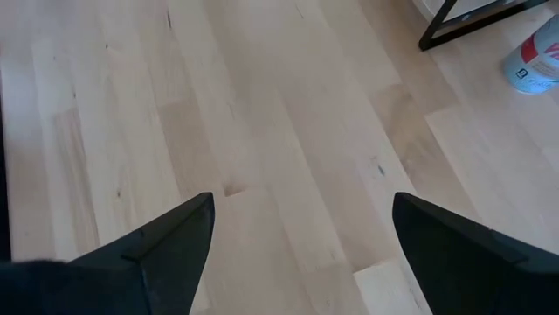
### how to center the jaws on the canned beverage? left or right, up or down, how much
In centimeters, please. Tell me briefly.
Move 25 centimeters right and 4 centimeters up.

### Tell me the along-axis distance from the gripper's tips to the canned beverage. In centimeters, please. Tell me briefly.
21 centimeters.

